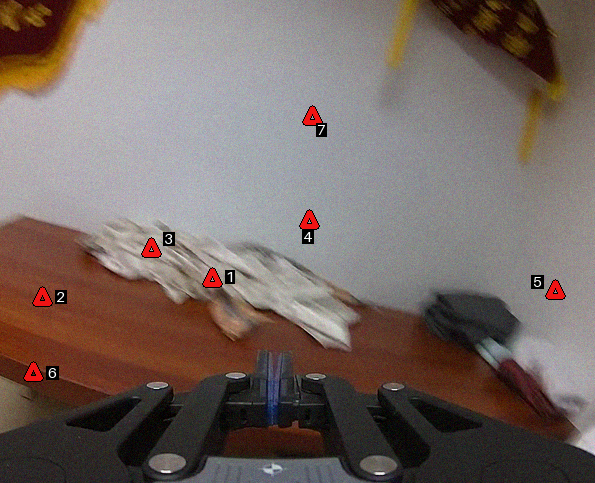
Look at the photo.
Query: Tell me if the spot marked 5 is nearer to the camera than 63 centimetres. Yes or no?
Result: no
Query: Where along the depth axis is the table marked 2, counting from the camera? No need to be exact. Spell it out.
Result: sixty-four centimetres
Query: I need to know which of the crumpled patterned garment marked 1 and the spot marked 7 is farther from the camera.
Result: the spot marked 7
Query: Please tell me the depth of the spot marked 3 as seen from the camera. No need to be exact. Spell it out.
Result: ninety-two centimetres
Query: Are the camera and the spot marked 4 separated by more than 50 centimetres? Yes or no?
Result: yes
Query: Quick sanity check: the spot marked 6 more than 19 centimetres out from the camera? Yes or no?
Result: yes
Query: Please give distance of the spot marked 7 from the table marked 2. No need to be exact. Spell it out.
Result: ninety centimetres
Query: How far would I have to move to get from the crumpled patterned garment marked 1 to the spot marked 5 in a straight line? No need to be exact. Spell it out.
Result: one hundred twelve centimetres
